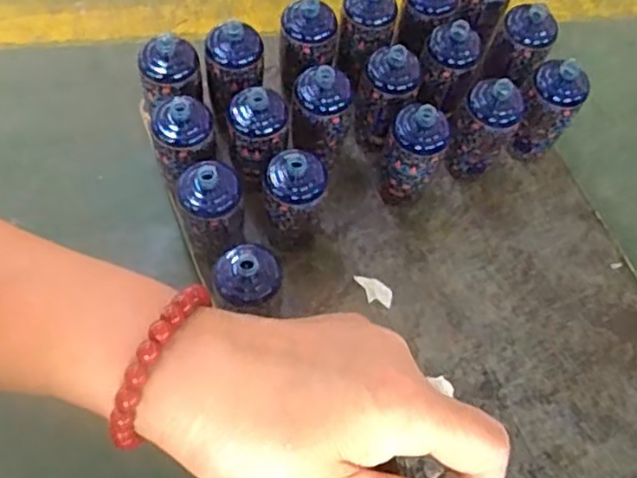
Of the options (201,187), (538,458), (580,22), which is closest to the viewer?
(201,187)

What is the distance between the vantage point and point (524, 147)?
102.6cm

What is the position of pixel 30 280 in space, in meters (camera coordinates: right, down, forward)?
(-0.100, 0.015, 0.234)

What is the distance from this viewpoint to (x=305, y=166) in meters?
0.839

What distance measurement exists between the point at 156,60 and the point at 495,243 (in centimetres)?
55.5

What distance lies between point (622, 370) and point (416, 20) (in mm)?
588

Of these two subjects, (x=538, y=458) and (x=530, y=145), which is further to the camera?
(x=530, y=145)

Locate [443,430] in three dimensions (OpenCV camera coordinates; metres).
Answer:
(0.041, 0.063, 0.221)

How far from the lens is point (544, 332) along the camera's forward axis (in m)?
0.959

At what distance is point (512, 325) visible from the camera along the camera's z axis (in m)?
0.961

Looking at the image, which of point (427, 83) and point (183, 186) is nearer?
point (183, 186)

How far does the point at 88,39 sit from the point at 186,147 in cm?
50.8

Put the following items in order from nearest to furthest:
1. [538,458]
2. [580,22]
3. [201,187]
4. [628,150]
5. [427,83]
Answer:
[201,187], [538,458], [427,83], [628,150], [580,22]

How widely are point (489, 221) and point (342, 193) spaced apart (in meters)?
0.230

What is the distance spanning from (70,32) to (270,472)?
3.919ft

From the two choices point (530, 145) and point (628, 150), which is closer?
point (530, 145)

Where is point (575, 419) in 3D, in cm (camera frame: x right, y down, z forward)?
(34.7, 24.4, 90.9)

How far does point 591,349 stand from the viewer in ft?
3.133

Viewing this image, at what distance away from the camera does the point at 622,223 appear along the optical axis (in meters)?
1.166

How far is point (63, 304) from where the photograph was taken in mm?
229

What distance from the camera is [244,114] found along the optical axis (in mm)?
874

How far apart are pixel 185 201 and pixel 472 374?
0.454 m

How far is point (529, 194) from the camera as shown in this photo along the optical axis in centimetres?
105.4
